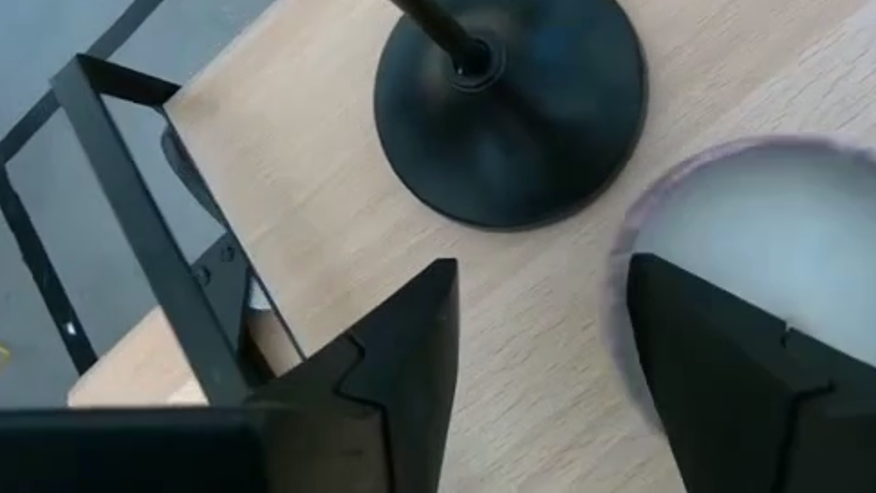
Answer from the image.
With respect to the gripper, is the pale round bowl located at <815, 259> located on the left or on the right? right
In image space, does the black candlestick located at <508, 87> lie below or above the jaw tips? above
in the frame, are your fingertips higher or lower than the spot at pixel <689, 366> higher
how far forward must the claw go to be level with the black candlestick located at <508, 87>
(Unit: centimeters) 2.8
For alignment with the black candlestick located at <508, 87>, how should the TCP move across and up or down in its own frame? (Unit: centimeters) left 0.5; up 3.0
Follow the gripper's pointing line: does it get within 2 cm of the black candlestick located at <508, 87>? nope
